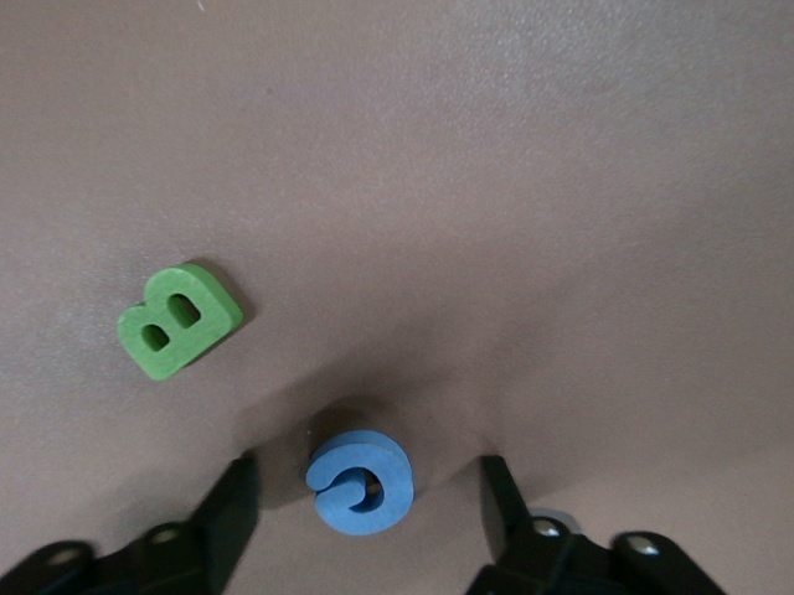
Q: Depth reading at the blue curled letter @ (x=360, y=481)? Roughly is fine.
A: The distance between the lens and the blue curled letter @ (x=360, y=481) is 6 inches.
